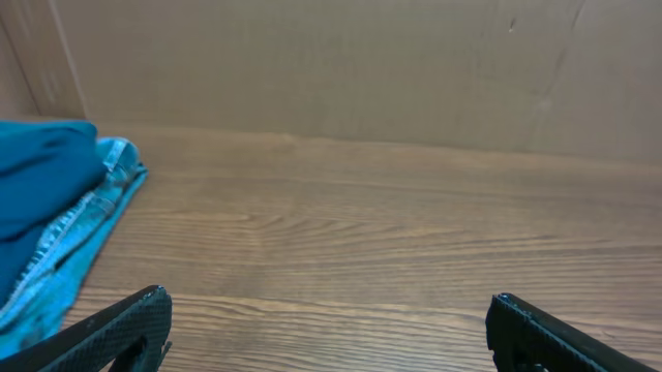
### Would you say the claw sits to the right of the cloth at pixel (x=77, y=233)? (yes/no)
yes

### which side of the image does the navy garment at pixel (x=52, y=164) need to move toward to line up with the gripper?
right

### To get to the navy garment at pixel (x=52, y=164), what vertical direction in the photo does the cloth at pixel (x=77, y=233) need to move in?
up

